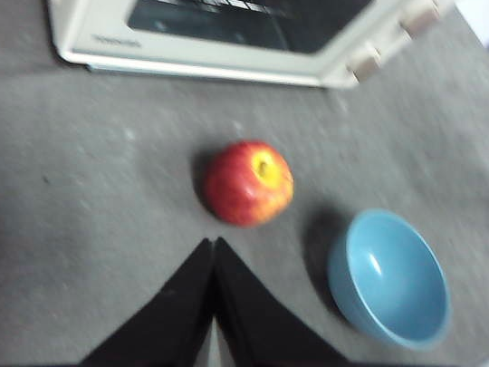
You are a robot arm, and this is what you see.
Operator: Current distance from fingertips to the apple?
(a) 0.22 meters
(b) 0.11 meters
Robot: (a)
